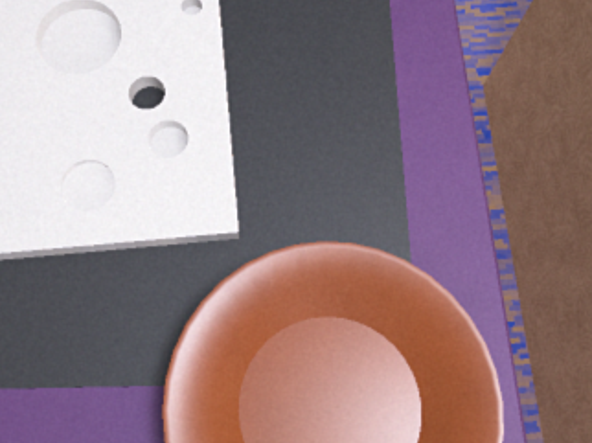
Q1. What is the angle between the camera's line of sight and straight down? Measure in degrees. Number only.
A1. 17

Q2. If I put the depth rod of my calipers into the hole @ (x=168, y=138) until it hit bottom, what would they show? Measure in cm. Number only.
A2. 1.0

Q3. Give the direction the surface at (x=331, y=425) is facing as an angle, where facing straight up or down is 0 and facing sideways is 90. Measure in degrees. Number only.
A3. 0

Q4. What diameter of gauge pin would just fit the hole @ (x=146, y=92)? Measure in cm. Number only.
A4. 1.9

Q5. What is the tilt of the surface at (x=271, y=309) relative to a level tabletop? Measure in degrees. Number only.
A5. 28

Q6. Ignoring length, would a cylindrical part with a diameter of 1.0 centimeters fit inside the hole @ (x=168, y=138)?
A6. Yes

